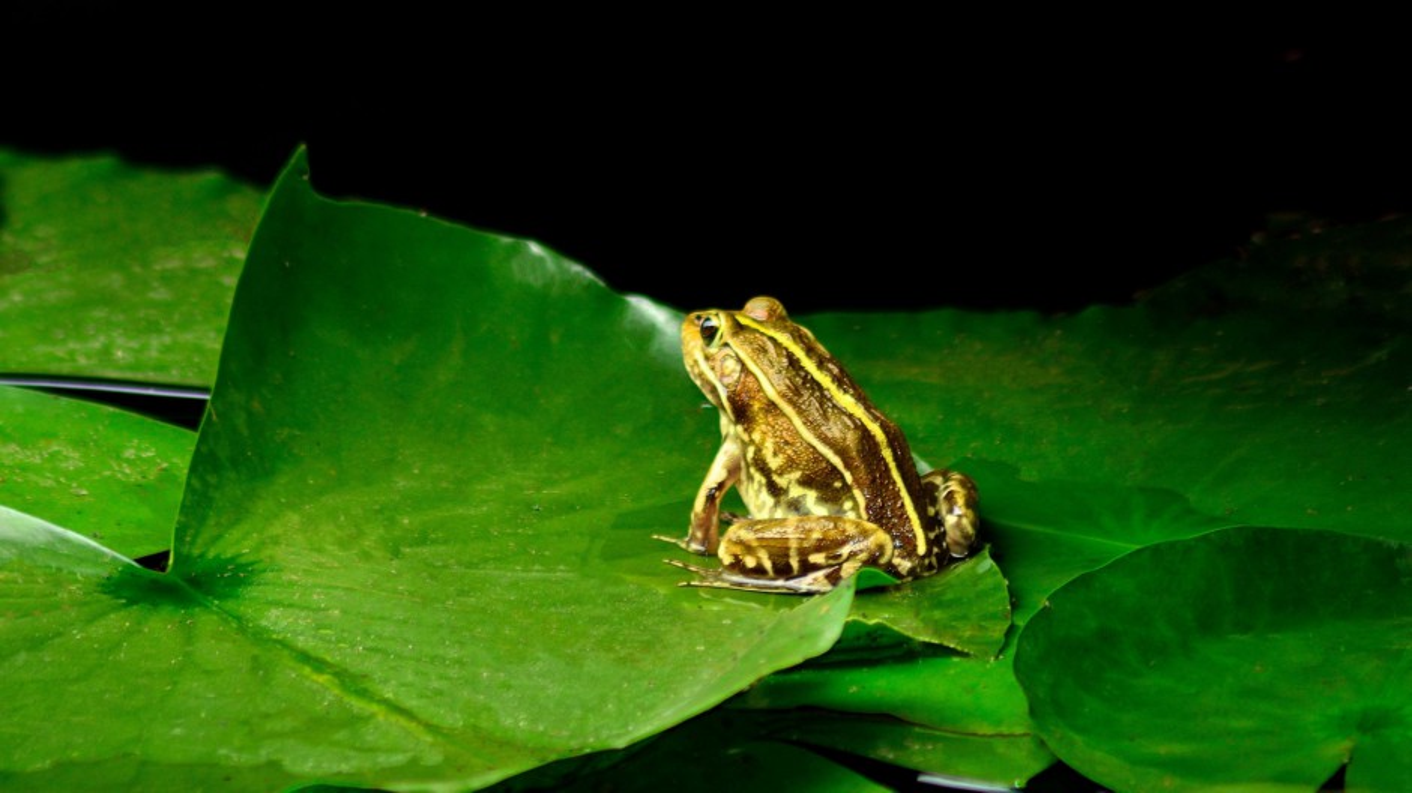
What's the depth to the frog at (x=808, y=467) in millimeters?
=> 291
